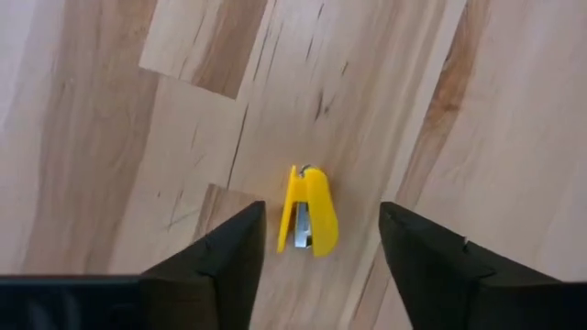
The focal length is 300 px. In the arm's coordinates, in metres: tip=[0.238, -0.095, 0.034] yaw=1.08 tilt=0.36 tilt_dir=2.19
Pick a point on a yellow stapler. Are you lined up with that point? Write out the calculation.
Yellow stapler: pixel (308, 197)
Spot straight below the gripper: (312, 211)
Error right in the image: about -0.002 m
Error up in the image: about 0.006 m
Image right, in the arm's axes = (cos(yaw), sin(yaw)) = (cos(1.08), sin(1.08)) = (0.471, 0.882)
Image up, in the arm's axes = (-sin(yaw), cos(yaw)) = (-0.882, 0.471)
Move = error right * image right + error up * image up = -0.002 * (0.471, 0.882) + 0.006 * (-0.882, 0.471) = (-0.006, 0.001) m
Target = tip + move = (0.238, -0.095) + (-0.006, 0.001) = (0.232, -0.094) m
Distance to move = sqrt((-0.006)^2 + 0.001^2) = 0.006 m
Lined up (within 0.02 m)? 0.006 < 0.02, so yes
